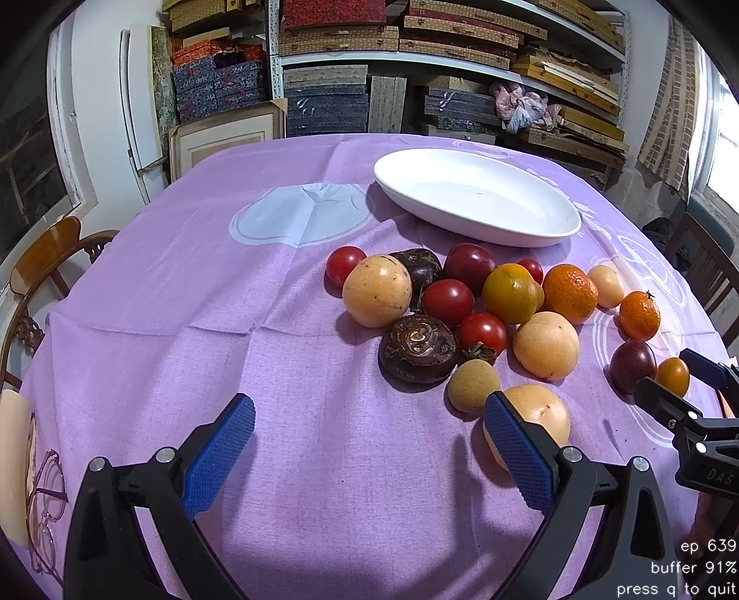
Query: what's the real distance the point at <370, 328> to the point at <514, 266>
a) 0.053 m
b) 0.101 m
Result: b
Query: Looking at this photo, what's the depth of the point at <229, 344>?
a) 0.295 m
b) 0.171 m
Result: b
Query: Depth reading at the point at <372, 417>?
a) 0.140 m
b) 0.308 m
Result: a
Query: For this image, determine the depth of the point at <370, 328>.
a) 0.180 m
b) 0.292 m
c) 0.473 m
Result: a
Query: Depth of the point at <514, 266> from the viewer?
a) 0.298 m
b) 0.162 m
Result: b
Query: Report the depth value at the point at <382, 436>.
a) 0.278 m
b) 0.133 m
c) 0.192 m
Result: b
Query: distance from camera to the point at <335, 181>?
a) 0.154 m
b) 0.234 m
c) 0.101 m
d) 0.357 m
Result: d
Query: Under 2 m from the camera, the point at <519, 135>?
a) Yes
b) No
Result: a
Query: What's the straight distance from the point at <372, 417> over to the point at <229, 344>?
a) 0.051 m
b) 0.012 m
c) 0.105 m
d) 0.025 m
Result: c
